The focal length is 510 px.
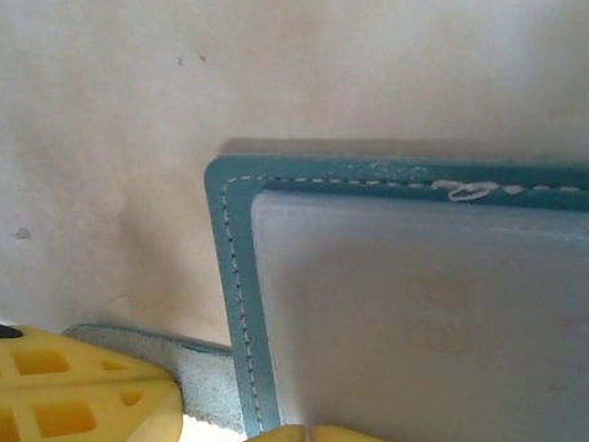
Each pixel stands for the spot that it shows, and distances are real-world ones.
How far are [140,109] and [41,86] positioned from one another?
27 mm

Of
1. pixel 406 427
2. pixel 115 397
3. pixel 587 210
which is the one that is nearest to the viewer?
pixel 587 210

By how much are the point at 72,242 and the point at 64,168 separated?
0.02m

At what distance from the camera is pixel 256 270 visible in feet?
0.28

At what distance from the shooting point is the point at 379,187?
7.0cm

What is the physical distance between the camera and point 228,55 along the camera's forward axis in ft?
0.26

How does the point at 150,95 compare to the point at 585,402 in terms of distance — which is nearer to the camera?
the point at 585,402

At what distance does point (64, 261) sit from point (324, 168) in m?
0.08

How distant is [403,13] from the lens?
64 millimetres

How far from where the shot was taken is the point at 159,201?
98 millimetres

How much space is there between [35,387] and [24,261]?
4.7cm

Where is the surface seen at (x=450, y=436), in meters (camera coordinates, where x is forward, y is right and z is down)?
(0.074, 0.024, 0.033)

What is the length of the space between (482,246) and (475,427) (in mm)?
29

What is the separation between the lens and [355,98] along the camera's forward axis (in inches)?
2.78

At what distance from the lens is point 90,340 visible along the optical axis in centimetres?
12.9

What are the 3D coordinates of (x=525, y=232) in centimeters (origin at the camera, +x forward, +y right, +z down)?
(6.0, 2.8, 0.1)

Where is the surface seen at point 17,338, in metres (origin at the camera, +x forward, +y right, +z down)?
(0.110, -0.061, 0.026)

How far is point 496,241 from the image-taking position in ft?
0.20

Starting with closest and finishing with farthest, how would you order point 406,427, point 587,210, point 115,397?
1. point 587,210
2. point 406,427
3. point 115,397

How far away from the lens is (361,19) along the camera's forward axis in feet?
0.22

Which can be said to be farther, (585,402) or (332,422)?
(332,422)
